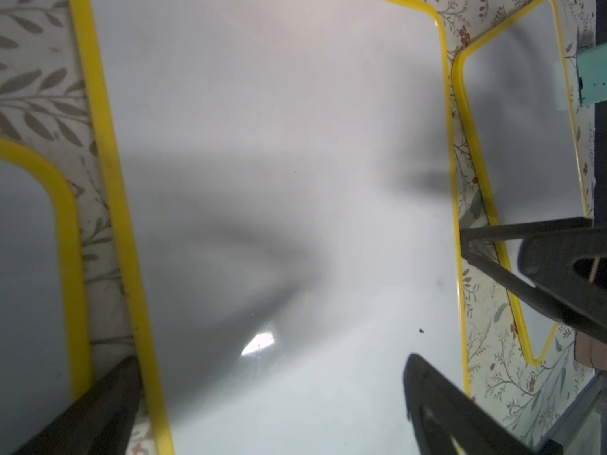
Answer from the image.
**Question:** The whiteboard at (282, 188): nearer than 50 mm to the end effector's fingertips? Answer in JSON.
**Answer:** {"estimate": false}

